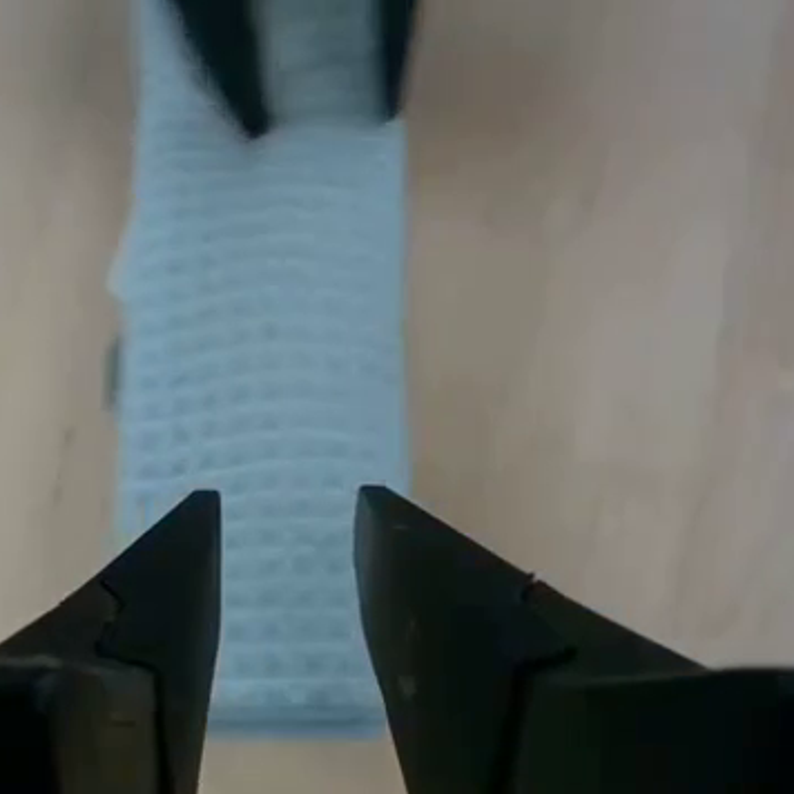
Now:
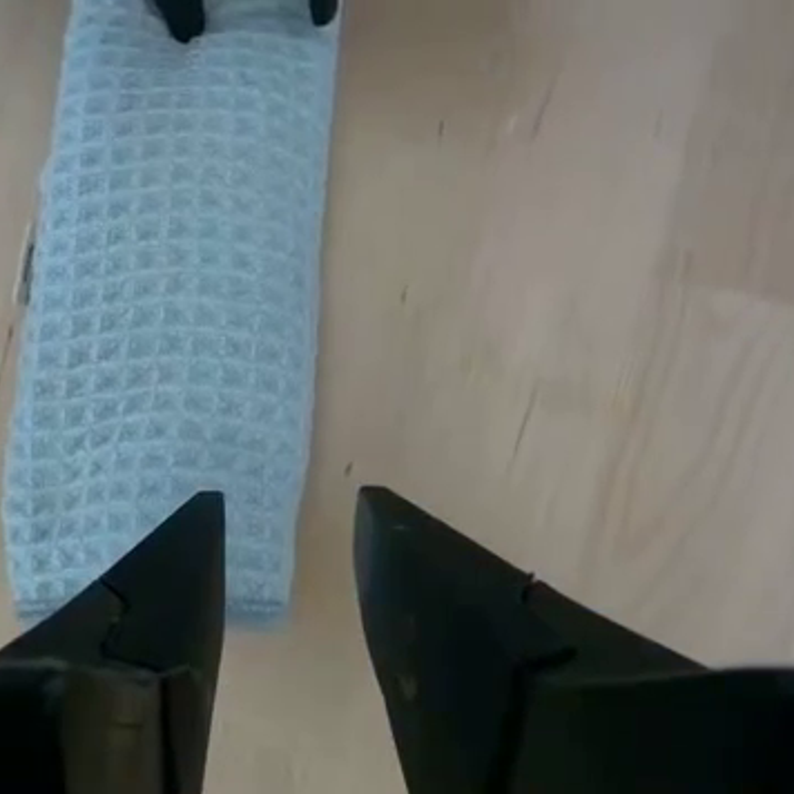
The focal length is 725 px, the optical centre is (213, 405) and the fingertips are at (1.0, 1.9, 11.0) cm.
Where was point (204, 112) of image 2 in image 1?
[280, 212]
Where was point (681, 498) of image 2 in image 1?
[757, 585]
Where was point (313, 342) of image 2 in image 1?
[400, 445]
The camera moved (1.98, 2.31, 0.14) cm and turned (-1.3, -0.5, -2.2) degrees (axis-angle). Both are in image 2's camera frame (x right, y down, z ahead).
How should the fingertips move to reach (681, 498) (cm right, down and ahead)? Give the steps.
Same point in image 1: (757, 585)
Lens distortion: small
Without the rotation = (757, 585) rotated by (1.3, 0.5, 2.2) degrees = (757, 590)
Shift in y = 590 - 498 = 92 px
Pixels from centre = 590 - 405 = 185 px
Depth = (focal length * move down - pixels from centre * move ahead) / shift = (725 * 2.31 - 185 * 0.14) / 92 = (1674.75 - 25.9) / 92 = 1648.85 / 92 = 17.9 cm
Right of the camera = (x - centre x) * depth / focal length = (681 - 213) * 17.9 / 725 = 11.6 cm
Down from the camera = (y - centre y) * depth / focal length = (498 - 405) * 17.9 / 725 = 2.3 cm
From the fingertips = (right, down, depth) - fingertips = (11.6, 2.3, 17.9) - (1.0, 1.9, 11.0) = (10.6, 0.4, 6.9) cm
Would closing now pinch that exact spot? no
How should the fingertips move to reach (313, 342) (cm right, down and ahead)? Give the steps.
Same point in image 1: (400, 445)
Lens distortion: small
Without the rotation = (400, 445) rotated by (1.3, 0.5, 2.2) degrees = (405, 436)
Shift in y = 436 - 342 = 94 px
Pixels from centre = 436 - 405 = 31 px
Depth = (focal length * move down - pixels from centre * move ahead) / shift = (725 * 2.31 - 31 * 0.14) / 94 = (1674.75 - 4.34) / 94 = 1670.41 / 94 = 17.8 cm
Right of the camera = (x - centre x) * depth / focal length = (313 - 213) * 17.8 / 725 = 2.5 cm
Down from the camera = (y - centre y) * depth / focal length = (342 - 405) * 17.8 / 725 = -1.5 cm
From the fingertips = (right, down, depth) - fingertips = (2.5, -1.5, 17.8) - (1.0, 1.9, 11.0) = (1.5, -3.4, 6.8) cm
Would closing now pinch that exact spot? no
